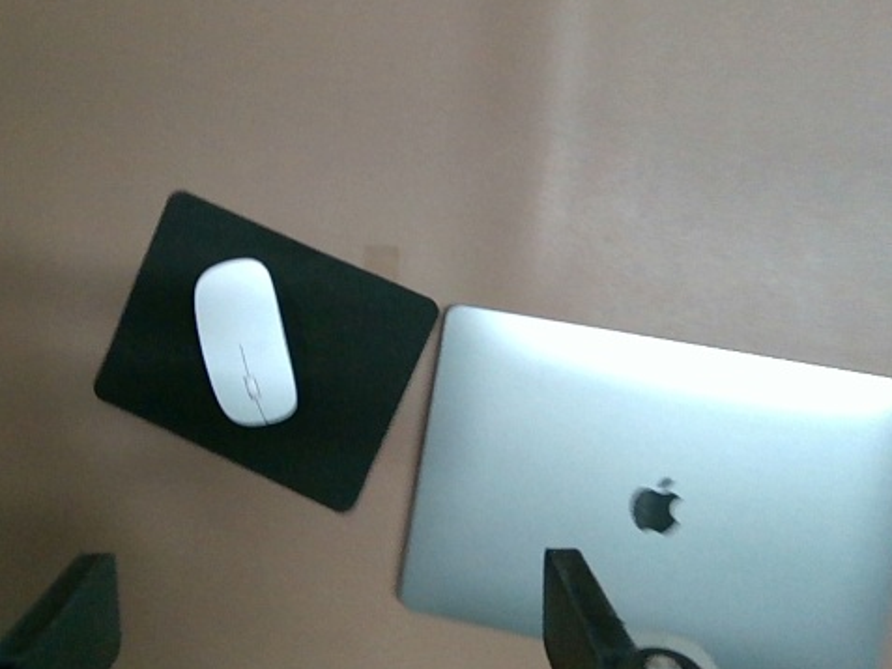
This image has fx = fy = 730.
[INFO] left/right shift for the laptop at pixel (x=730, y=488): Right 23 centimetres.
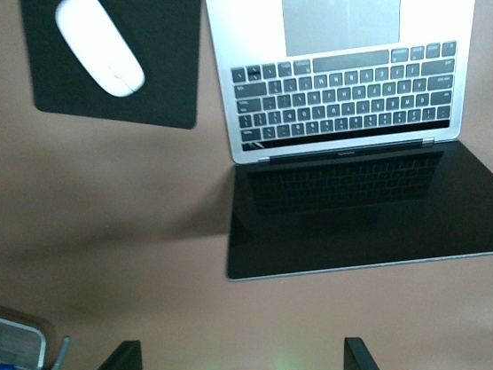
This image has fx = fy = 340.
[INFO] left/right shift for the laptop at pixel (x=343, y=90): Right 11 centimetres.
